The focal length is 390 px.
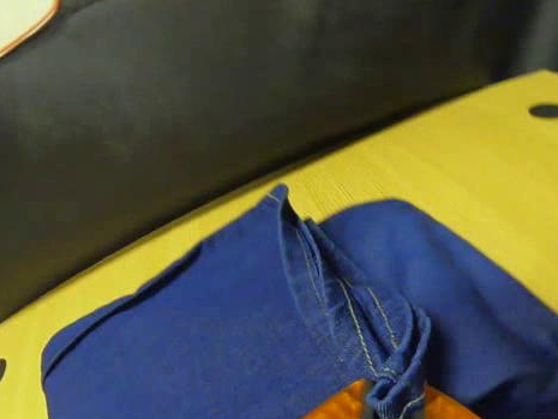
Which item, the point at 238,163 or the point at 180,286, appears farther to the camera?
the point at 238,163

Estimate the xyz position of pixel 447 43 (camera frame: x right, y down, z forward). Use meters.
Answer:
(0.165, -0.209, 0.351)

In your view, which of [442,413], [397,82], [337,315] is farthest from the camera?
[397,82]

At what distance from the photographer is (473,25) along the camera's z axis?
339 mm

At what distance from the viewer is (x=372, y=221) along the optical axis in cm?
23.6

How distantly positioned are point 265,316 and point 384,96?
0.288 meters

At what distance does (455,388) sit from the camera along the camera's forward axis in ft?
0.436

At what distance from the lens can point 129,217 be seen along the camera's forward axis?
0.372m

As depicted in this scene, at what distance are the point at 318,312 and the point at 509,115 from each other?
12.98 inches

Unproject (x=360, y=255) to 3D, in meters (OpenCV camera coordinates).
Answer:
(0.047, 0.030, 0.216)

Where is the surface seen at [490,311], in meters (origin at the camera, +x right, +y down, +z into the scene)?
(0.104, 0.059, 0.165)

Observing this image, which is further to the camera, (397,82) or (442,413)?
(397,82)

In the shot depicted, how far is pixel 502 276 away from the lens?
180 millimetres

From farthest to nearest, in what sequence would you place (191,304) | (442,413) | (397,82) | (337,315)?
1. (397,82)
2. (191,304)
3. (337,315)
4. (442,413)

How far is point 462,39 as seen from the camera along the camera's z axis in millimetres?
350

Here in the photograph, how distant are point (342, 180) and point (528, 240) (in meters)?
0.175

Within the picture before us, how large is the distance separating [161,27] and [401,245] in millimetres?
283

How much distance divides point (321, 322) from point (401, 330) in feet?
0.140

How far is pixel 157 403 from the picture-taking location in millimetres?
188

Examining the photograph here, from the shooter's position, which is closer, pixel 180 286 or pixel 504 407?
pixel 504 407

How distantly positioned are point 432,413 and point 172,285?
0.675 ft

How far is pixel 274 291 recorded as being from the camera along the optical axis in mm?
220

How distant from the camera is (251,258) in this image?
25.1cm
